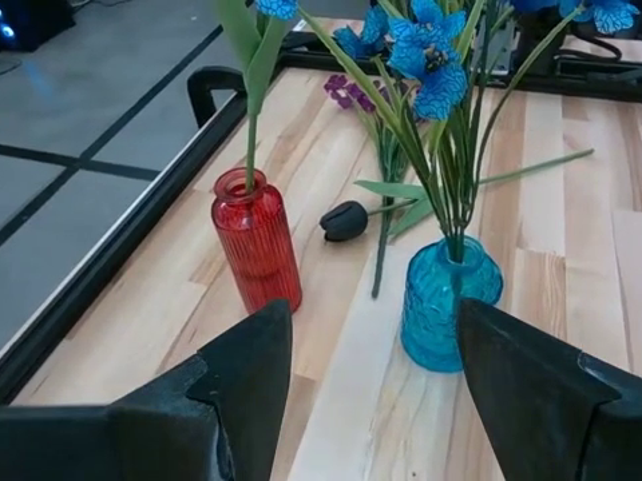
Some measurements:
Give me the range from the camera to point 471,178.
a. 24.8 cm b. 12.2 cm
a.
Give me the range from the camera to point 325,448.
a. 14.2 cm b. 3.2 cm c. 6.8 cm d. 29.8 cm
d.
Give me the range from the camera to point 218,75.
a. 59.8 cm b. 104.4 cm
a.
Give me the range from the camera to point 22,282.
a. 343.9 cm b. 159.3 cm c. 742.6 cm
b.
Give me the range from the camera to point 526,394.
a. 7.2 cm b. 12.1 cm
a.
